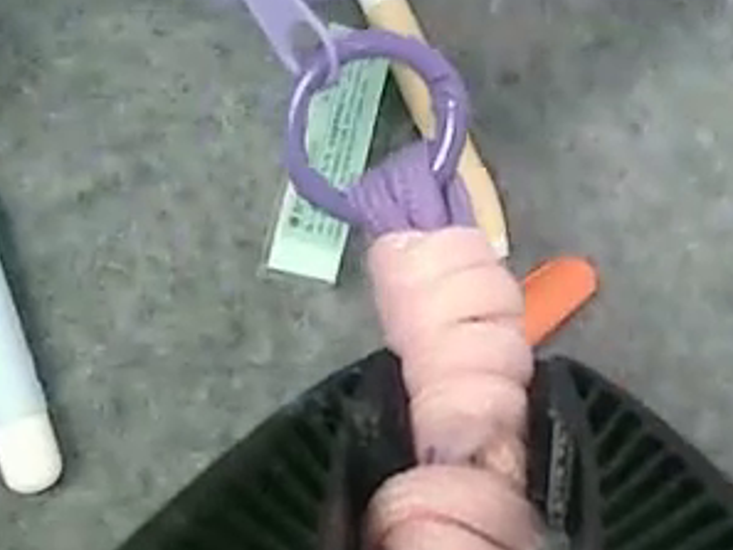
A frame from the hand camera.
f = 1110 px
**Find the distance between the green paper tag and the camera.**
25.1 cm.

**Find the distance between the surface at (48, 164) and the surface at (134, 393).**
5.3 cm.

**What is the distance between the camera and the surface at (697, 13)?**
30.5 cm.

